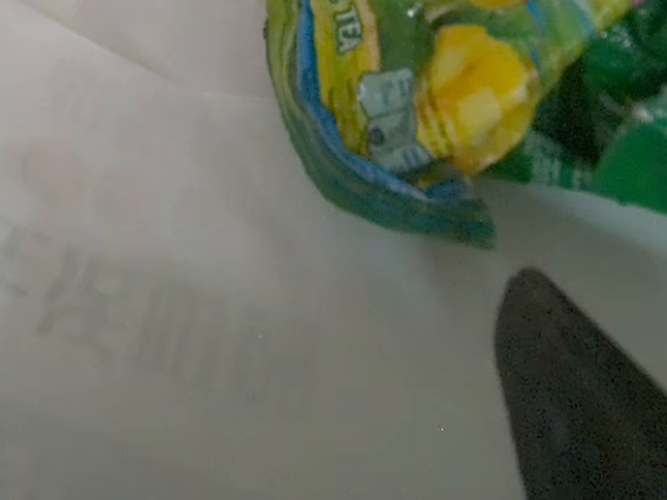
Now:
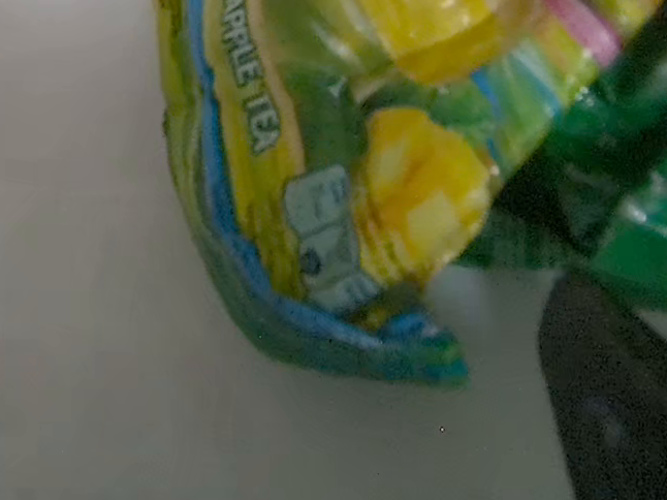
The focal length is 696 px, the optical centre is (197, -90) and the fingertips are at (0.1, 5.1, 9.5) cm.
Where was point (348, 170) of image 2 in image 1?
[415, 72]
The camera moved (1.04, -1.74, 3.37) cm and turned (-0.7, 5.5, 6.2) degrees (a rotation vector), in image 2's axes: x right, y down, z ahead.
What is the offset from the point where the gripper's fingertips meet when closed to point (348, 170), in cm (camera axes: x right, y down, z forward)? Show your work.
Match in image 1: (415, 72)
Lens distortion: small
Without the rotation = (415, 72) rotated by (0.7, -5.5, -6.2) degrees = (358, 39)
Parallax in y = 39 − 170 = -131 px
Pixels from centre = 39 − (-90) = 129 px
Depth = (focal length × move down − pixels from centre × move ahead) ÷ parallax = (696 × (-1.74) − 129 × 3.37) ÷ (-131) = (-1211.04 − 434.73) ÷ (-131) = -1645.77 ÷ (-131) = 12.6 cm
Right of the camera ≈ 2.7 cm
Down from the camera ≈ 4.4 cm
Offset = (right, down, depth) − fingertips = (2.7, 4.4, 12.6) − (0.1, 5.1, 9.5) = (2.6, -0.7, 3.1) cm
Between the fingers? no
